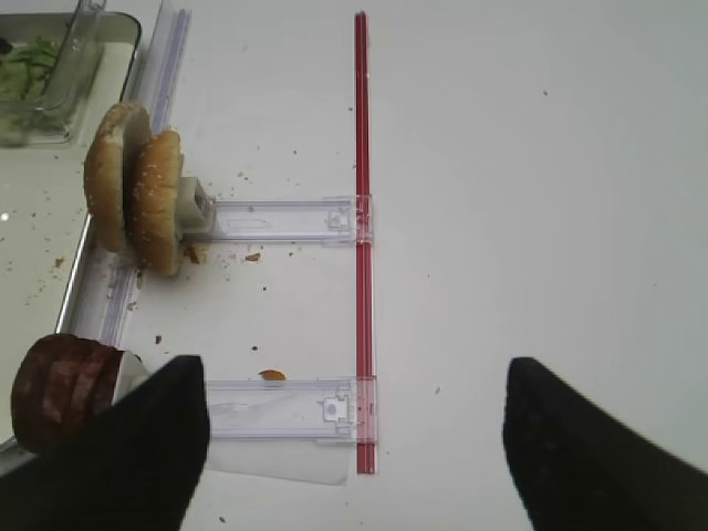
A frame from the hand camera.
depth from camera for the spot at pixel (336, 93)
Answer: 0.456 m
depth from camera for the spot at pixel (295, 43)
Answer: 0.487 m
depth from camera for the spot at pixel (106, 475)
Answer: 0.076 m
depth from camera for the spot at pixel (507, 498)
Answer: 0.304 m
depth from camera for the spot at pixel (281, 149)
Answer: 0.426 m
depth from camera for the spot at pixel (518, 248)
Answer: 0.382 m
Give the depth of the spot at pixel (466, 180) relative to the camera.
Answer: 0.411 m
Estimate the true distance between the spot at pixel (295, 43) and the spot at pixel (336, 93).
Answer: 0.072 m
